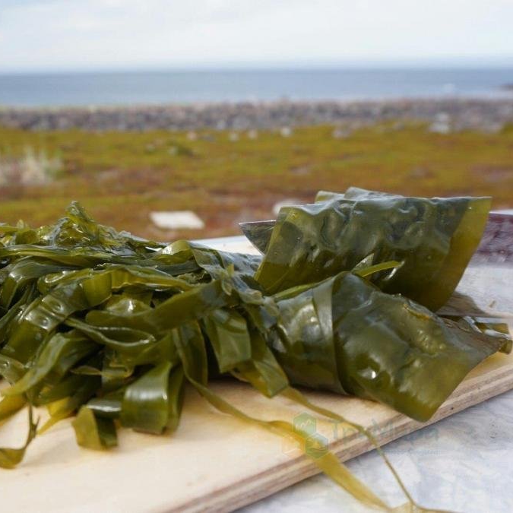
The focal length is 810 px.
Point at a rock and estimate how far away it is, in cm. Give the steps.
Location: (176, 220)
Edges: (149, 217), (204, 223)
Size in the image = sqrt((204 - 149)**2 + (223 - 217)**2) = 55 px
Real size ~ 32.0 cm
Depth = focal length * real size / size in the image = 810 * 32.0 / 55 = 471.3 cm
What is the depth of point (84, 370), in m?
1.465
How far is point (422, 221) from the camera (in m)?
1.630
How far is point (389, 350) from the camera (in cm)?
145.5
